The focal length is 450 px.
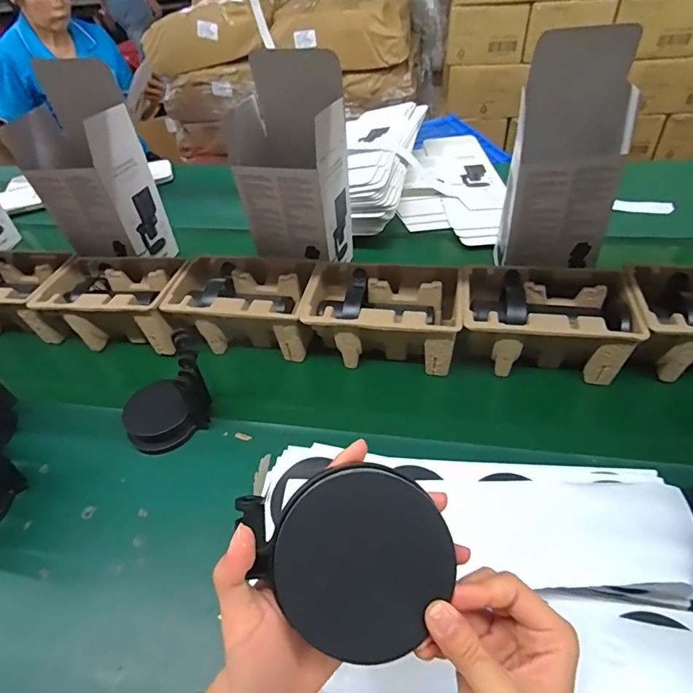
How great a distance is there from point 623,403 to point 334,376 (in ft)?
1.44

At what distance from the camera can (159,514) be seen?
562 millimetres

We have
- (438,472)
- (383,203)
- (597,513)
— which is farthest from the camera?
(383,203)

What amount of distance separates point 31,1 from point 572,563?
1936mm

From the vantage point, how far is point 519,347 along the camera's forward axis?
620mm

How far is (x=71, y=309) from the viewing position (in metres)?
0.70

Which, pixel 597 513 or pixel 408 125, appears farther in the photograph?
pixel 408 125

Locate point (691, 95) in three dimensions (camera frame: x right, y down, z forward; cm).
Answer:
(116.5, -84.9, 153.0)

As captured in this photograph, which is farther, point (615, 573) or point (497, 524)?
point (497, 524)

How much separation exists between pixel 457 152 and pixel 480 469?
99.1 cm

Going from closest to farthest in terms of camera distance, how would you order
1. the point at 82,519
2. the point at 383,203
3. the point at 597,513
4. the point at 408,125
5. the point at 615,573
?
the point at 615,573 < the point at 597,513 < the point at 82,519 < the point at 383,203 < the point at 408,125

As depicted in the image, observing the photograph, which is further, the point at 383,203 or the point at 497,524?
the point at 383,203

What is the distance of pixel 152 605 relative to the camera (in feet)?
1.64

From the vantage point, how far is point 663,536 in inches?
16.06

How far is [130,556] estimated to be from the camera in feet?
1.74

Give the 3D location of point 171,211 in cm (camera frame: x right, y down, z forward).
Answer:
(-45.8, -35.3, 118.7)

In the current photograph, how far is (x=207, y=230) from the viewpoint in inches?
45.11

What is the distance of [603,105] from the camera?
25.75 inches

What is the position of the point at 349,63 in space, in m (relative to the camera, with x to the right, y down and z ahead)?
(0.012, -1.067, 1.708)

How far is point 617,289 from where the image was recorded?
634mm

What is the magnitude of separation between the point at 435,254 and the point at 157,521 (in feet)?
2.26

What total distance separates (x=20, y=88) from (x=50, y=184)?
98.3cm

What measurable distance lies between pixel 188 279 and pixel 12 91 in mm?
1296
